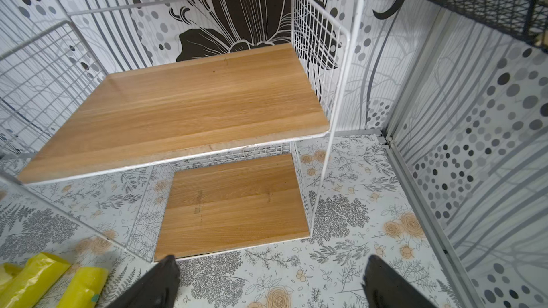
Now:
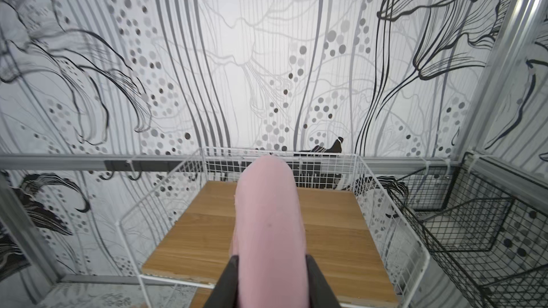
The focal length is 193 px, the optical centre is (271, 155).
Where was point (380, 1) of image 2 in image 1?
out of view
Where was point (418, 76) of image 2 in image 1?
out of view
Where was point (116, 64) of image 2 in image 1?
out of view
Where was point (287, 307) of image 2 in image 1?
moved
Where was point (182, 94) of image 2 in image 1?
out of view
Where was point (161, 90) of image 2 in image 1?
out of view
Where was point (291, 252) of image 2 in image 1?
moved
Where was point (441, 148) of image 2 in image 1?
out of view
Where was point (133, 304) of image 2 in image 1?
hidden
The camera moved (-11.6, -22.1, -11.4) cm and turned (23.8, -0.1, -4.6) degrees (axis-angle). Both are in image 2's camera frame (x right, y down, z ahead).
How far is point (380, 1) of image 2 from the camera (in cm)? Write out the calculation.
Same point in image 1: out of view, so can't triangulate
Depth by eye ≈ 34.9 cm
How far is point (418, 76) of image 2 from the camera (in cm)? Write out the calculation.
Same point in image 1: out of view, so can't triangulate
Depth by eye ≈ 39.4 cm
